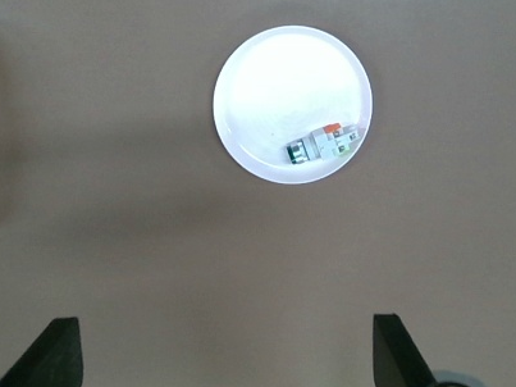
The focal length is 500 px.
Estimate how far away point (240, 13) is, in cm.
57.5
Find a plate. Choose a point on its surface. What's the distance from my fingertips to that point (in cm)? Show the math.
Where the fingertips would meet: at (227, 324), depth ~ 16.4 cm
Plate: at (292, 81), depth ~ 58.4 cm
Ahead = object depth - fingertip depth = 58.4 - 16.4 = 42.0 cm
Right of the fingertips ~ 4.9 cm
Down from the fingertips ~ -13.4 cm
Total distance = sqrt(ahead**2 + right**2 + down**2) = sqrt(42.0**2 + 4.9**2 + (-13.4)**2) = 44.4 cm
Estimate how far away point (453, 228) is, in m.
0.620
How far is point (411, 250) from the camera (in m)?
0.627
